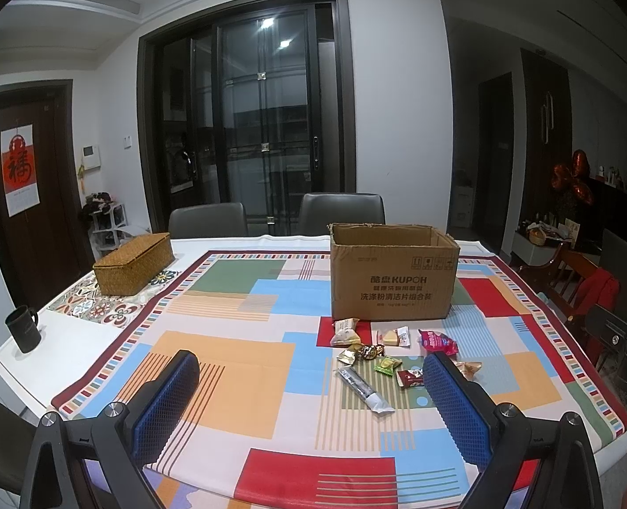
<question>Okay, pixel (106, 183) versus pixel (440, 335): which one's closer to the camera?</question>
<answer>pixel (440, 335)</answer>
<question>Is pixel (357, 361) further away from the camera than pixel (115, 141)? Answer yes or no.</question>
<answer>no</answer>
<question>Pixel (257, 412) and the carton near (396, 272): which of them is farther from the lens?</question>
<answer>the carton near (396, 272)</answer>
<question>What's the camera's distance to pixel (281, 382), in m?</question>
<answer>0.364 m</answer>
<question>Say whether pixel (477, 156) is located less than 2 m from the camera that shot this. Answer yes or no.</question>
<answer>no</answer>
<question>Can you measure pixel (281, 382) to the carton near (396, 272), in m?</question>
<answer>0.262 m</answer>
